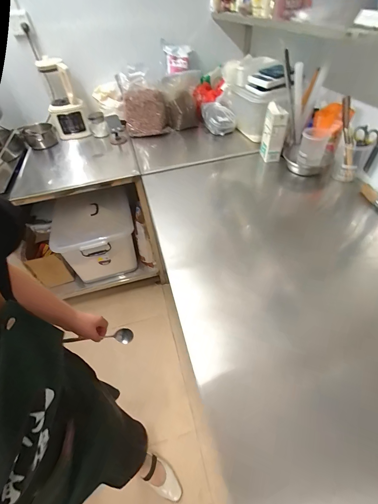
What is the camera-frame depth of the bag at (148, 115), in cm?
130.2
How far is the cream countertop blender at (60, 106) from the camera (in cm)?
131.2
